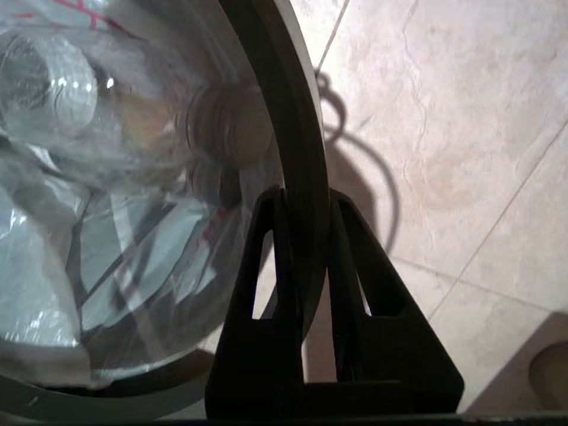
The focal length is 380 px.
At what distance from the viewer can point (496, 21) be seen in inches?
16.03

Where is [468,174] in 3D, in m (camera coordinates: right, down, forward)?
(0.233, -0.049, 0.489)

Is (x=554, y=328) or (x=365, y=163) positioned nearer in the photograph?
(x=365, y=163)

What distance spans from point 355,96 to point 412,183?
137 mm

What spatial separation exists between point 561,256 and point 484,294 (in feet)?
0.382

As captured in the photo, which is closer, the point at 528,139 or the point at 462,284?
the point at 528,139

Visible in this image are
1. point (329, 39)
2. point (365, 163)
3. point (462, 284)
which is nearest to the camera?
point (329, 39)

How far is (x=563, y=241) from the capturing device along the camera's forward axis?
1.773 feet

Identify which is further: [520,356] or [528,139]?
[520,356]

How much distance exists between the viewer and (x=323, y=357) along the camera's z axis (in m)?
0.613

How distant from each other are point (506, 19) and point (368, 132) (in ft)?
0.594

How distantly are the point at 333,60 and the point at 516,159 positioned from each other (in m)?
0.265

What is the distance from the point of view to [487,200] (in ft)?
1.664

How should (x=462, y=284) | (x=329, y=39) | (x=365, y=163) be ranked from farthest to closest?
(x=462, y=284) > (x=365, y=163) > (x=329, y=39)

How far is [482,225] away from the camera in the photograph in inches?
20.62

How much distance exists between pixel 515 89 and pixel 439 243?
212mm

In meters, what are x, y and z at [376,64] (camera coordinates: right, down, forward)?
(0.100, -0.163, 0.422)

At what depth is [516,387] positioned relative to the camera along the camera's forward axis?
0.665 meters

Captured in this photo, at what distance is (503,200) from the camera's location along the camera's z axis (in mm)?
508

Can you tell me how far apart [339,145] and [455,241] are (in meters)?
0.220

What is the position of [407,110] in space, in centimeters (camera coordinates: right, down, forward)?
(14.2, -12.0, 44.8)

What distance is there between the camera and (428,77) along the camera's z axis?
0.431 metres

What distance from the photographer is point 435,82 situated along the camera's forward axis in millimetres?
434
